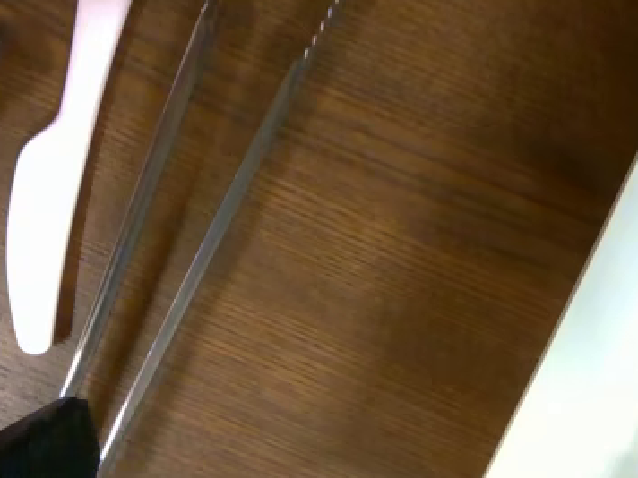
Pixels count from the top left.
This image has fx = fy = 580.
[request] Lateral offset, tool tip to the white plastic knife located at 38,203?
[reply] Left: 0.114 m
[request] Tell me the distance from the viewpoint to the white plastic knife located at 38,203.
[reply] About 0.196 m
